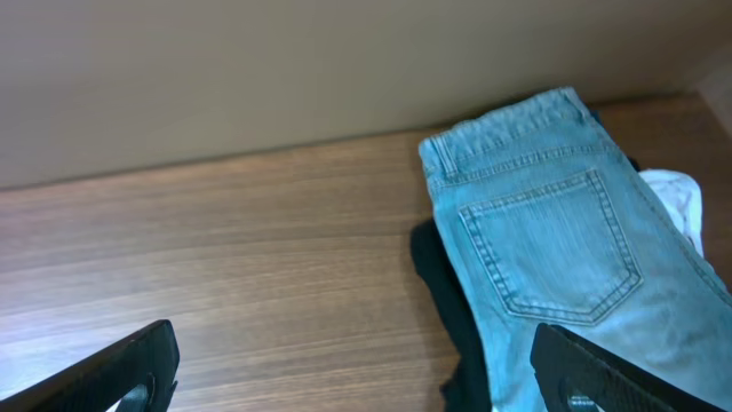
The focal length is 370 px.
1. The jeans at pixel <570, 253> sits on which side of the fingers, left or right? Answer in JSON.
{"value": "right"}
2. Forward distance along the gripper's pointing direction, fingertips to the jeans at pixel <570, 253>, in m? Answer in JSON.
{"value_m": 0.206}
